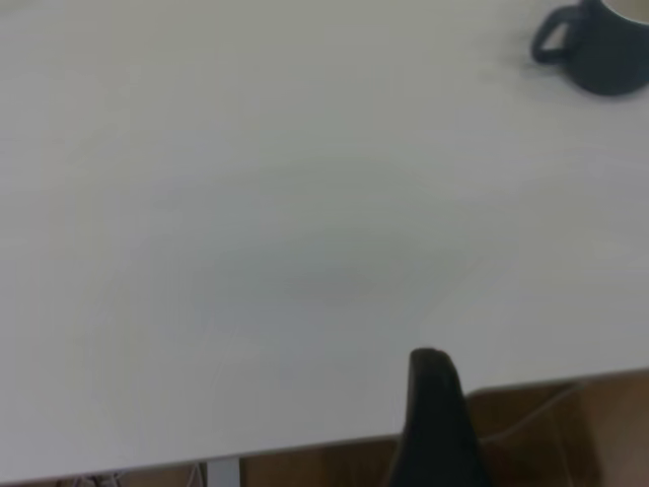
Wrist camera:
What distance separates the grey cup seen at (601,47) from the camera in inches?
20.4 inches.
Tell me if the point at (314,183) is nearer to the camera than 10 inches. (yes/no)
No.
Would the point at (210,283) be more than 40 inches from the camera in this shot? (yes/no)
No.
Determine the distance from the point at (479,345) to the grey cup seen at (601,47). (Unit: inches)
10.6 inches.
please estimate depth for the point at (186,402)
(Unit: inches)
18.5 inches.
